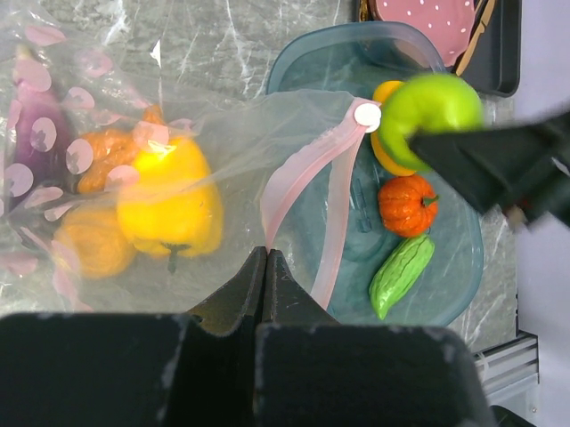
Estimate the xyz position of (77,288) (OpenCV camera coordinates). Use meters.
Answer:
(-0.188, 0.066, 0.315)

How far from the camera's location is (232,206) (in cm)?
34.2

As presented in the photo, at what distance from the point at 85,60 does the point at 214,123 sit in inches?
5.08

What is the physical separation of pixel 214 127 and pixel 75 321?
1.172 feet

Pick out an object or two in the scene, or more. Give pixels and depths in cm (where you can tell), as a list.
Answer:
- purple eggplant (40, 133): 29.7 cm
- yellow pepper (174, 200): 27.6 cm
- pink plate (423, 18): 49.3 cm
- pink zipper (303, 173)

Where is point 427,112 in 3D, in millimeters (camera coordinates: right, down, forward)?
(107, -76, 256)

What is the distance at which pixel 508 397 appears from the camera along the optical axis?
618 millimetres

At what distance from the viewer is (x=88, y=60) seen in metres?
0.321

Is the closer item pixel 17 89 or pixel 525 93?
pixel 17 89

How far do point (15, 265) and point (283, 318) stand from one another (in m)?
0.325

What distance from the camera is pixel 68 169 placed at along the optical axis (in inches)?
11.71

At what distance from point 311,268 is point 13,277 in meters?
0.300

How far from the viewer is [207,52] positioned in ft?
1.216

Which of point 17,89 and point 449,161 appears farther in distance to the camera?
point 17,89

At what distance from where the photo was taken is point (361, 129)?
0.694 ft

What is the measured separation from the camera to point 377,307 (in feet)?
1.445

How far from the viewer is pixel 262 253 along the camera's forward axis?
13.5cm
